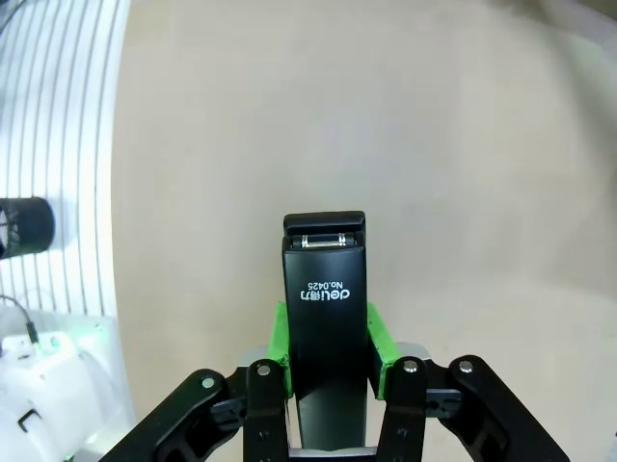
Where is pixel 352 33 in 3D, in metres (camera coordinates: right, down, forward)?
(0.032, -0.153, 0.228)

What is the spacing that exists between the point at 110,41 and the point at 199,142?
281mm

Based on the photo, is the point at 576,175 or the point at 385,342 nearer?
the point at 385,342

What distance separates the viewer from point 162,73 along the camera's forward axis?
0.757 feet

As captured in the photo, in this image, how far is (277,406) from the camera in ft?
0.287

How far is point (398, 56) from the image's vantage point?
23.1cm

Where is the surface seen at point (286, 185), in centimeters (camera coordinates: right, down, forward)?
(-1.5, -3.8, 24.6)

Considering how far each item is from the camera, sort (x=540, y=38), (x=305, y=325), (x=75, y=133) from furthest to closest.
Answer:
1. (x=75, y=133)
2. (x=540, y=38)
3. (x=305, y=325)

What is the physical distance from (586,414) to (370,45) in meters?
0.467

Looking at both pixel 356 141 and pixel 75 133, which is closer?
pixel 356 141

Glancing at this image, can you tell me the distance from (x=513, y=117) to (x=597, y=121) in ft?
0.357

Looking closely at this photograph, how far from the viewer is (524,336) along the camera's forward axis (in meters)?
0.268

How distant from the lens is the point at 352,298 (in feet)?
0.378

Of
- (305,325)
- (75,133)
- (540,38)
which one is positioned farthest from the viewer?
(75,133)

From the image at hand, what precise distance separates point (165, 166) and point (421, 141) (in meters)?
0.190

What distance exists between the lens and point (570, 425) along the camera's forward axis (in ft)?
0.957

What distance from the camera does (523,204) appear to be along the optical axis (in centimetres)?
24.9

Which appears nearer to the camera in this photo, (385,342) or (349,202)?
(385,342)

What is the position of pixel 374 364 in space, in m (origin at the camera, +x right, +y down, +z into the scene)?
(0.023, 0.044, 0.118)

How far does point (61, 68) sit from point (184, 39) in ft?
0.945

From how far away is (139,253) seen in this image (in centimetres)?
25.2

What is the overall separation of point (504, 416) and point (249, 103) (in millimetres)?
236

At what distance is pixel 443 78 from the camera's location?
0.233 m
